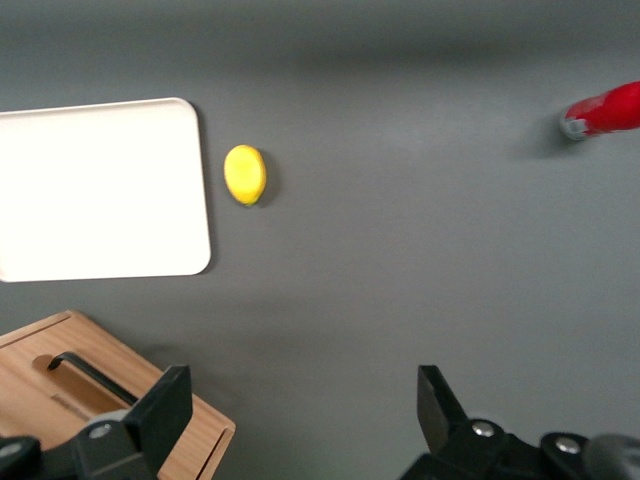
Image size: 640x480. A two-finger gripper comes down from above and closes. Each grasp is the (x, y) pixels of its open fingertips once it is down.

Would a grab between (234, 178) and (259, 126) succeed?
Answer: No

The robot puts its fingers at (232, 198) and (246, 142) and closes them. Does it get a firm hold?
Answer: Yes

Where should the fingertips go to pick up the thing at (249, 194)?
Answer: [[241, 204], [261, 147]]

